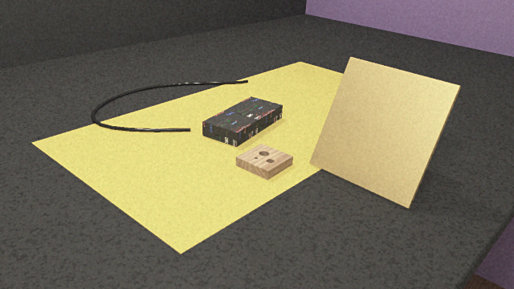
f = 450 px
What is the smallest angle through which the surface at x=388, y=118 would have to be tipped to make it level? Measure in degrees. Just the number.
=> 64
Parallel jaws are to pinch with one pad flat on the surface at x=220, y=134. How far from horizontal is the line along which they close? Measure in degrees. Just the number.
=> 0
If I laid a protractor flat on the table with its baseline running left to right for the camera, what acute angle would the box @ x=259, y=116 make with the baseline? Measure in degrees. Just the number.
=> 58
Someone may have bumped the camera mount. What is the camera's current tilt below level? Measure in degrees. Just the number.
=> 27
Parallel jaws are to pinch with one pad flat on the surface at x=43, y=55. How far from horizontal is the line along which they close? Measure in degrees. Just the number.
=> 0
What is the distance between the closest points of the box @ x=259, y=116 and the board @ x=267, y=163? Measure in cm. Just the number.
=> 3.7
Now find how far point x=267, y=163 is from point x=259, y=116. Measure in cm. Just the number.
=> 14.4
